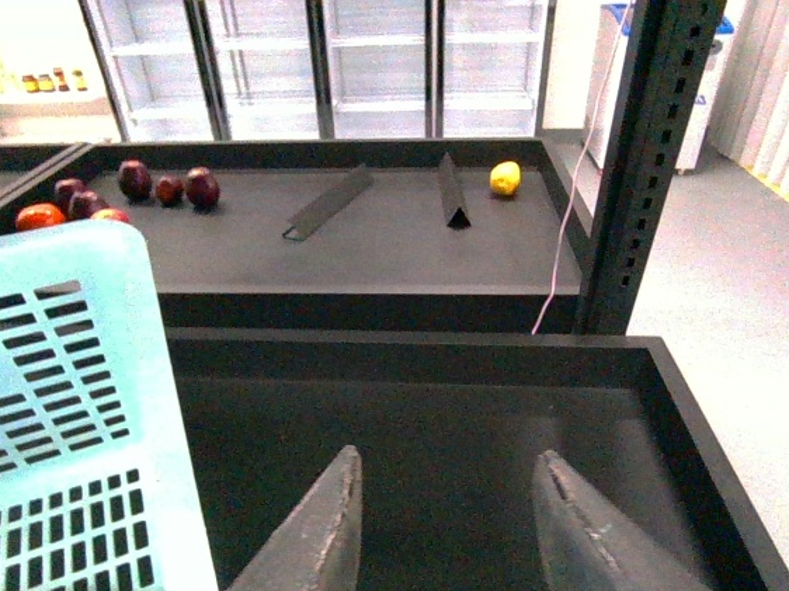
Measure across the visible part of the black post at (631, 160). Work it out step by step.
True span: about 7.3 cm
Endpoints: (608, 153), (673, 173)
Span in pixels = sqrt((673 - 608)^2 + (173 - 153)^2) = 68 px
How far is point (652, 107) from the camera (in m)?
0.568
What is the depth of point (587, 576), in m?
0.076
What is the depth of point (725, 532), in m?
0.523
